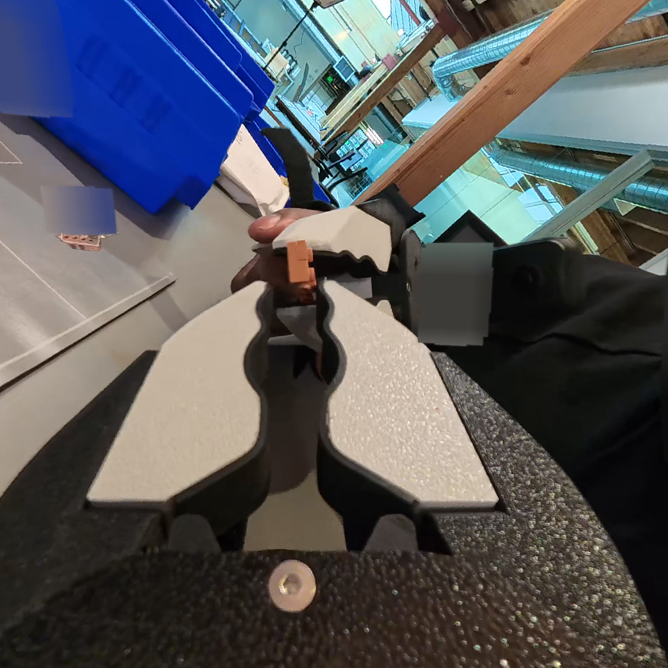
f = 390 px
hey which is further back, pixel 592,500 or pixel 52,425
pixel 592,500
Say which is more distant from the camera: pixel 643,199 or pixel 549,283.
pixel 643,199
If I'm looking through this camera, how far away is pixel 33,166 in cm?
21.5
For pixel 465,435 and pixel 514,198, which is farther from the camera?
pixel 514,198
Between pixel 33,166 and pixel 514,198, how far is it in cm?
513.4
